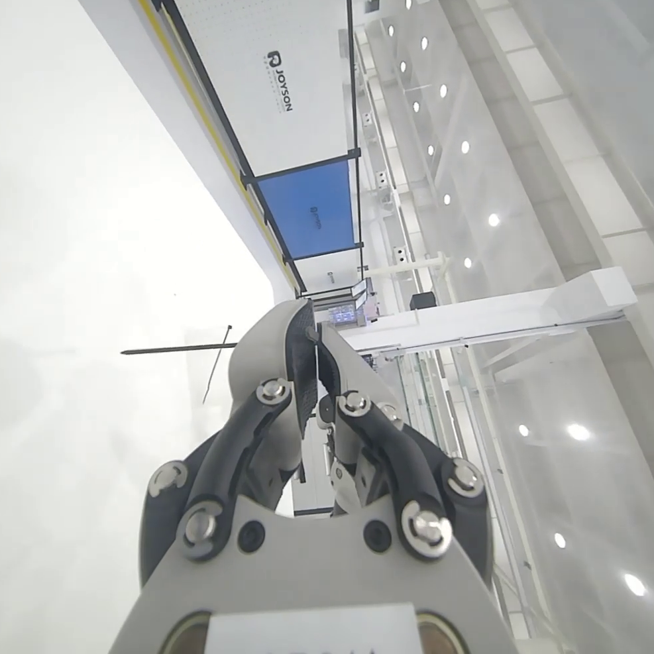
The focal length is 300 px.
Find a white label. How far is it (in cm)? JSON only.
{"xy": [368, 628], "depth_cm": 4.5}
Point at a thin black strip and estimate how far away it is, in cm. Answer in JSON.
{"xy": [356, 152], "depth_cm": 233.8}
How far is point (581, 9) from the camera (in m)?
2.721
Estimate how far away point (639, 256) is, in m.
2.523
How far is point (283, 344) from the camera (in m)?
0.104
